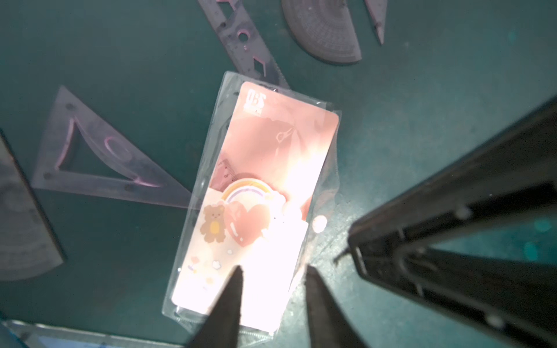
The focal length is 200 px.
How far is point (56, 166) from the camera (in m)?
0.13
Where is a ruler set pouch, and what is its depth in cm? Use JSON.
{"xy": [267, 180], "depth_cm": 14.3}
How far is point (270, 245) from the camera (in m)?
0.14
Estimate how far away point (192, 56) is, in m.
0.15
